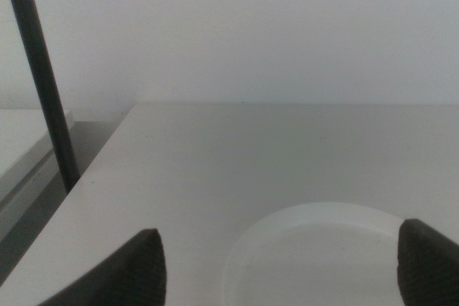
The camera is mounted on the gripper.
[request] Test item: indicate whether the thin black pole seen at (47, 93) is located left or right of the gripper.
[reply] Left.
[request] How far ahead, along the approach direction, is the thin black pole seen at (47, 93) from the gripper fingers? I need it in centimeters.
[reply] 29.2 cm.
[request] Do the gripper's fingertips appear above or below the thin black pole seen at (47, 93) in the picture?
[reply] Below.
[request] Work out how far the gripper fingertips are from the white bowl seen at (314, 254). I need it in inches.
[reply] 8.7 in.
